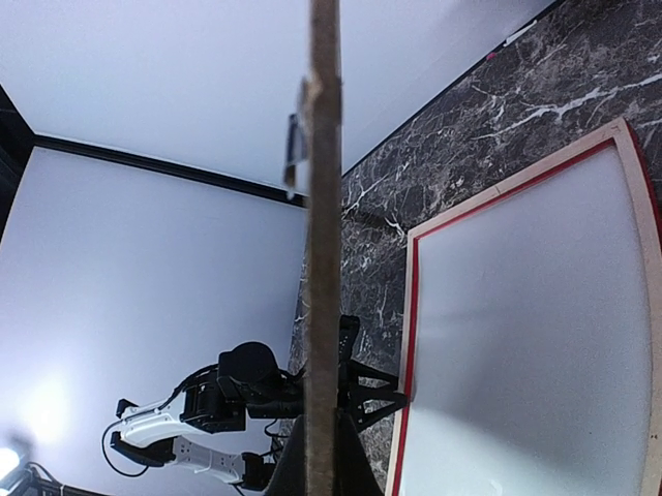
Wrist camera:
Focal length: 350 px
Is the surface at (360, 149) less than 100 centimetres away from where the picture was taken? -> yes
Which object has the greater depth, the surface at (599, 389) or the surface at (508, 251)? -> surface at (508, 251)
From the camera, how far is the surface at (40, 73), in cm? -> 55.0
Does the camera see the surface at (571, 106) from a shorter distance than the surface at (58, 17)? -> yes
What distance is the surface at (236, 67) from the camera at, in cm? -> 56.3
